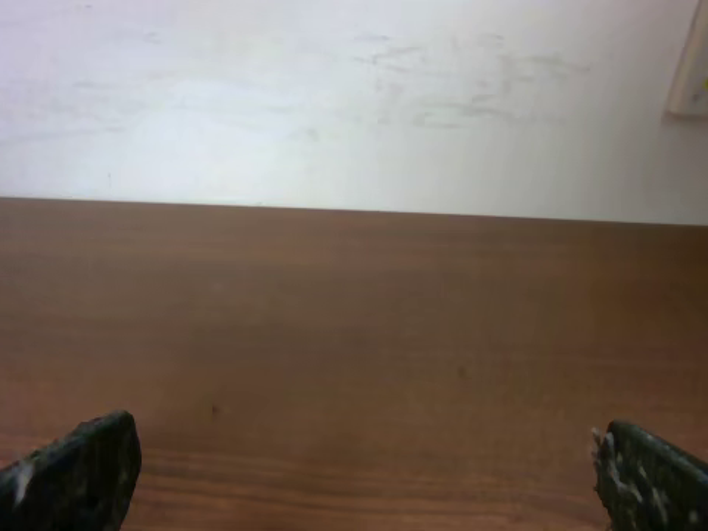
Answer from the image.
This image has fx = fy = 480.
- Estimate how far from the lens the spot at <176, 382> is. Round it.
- 0.35 meters
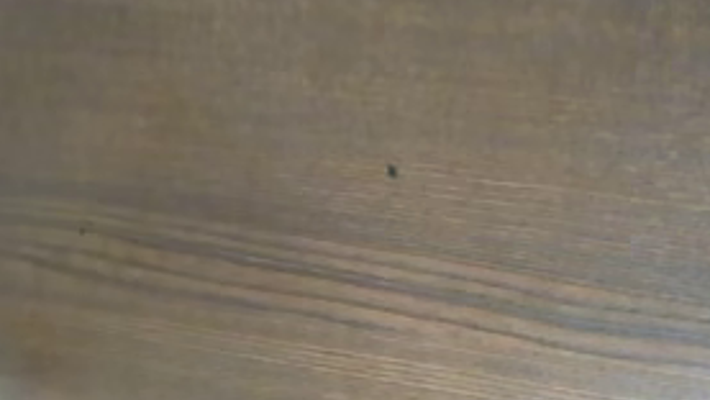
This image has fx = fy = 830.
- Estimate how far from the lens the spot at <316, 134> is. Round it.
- 0.39 meters
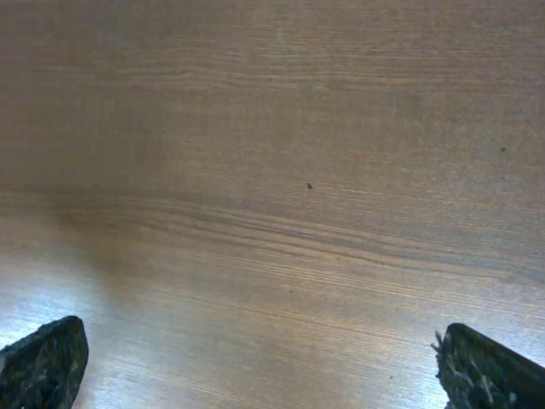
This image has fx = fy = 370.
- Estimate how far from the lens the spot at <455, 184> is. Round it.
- 0.35 meters
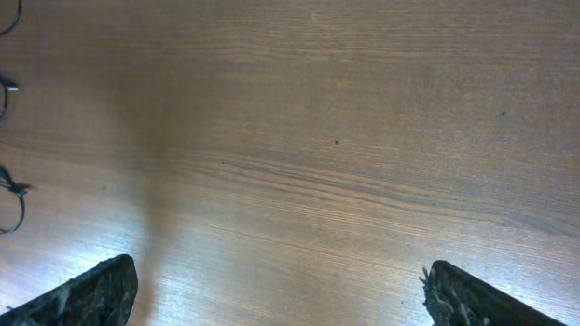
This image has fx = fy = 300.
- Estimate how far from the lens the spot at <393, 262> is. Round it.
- 0.36 meters
